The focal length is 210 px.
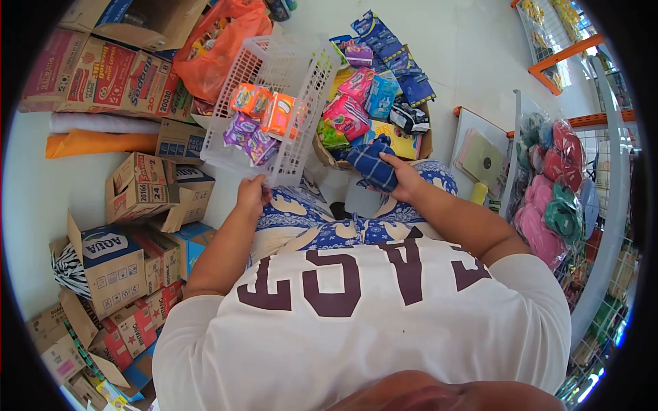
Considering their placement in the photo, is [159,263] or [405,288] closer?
[405,288]

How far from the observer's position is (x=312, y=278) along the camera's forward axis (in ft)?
0.616

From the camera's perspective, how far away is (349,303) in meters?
0.166

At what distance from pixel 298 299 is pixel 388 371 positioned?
9.9 cm

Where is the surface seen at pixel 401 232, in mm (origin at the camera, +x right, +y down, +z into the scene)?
(129, 49, 343)

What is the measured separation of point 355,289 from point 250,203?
0.330m

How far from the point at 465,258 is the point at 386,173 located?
0.959 ft

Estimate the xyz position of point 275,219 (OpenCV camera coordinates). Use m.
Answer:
(-0.122, 0.037, 0.498)

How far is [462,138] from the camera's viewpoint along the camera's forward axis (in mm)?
802

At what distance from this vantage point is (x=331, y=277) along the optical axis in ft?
0.604

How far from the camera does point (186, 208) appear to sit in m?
0.896

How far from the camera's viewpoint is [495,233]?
26.9 centimetres

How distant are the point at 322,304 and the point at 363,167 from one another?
1.119 ft

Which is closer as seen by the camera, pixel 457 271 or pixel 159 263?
pixel 457 271

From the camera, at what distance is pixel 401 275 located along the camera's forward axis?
0.179m

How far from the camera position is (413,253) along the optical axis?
201 mm

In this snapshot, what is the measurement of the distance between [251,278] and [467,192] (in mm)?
1002

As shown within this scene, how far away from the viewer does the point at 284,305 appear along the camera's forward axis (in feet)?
0.547

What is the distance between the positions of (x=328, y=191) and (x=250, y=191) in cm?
62.2

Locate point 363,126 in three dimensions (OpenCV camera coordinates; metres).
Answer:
(0.119, -0.242, 0.620)
